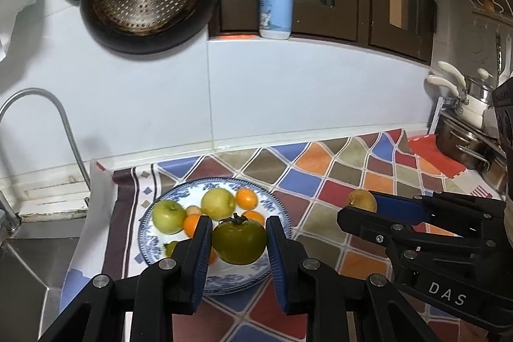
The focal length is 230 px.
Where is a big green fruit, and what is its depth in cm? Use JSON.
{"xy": [168, 216], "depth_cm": 28.5}
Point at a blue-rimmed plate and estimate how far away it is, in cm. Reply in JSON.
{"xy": [226, 278], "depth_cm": 23.9}
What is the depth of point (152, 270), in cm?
7.3
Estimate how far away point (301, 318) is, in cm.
19.9
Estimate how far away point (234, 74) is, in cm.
36.4
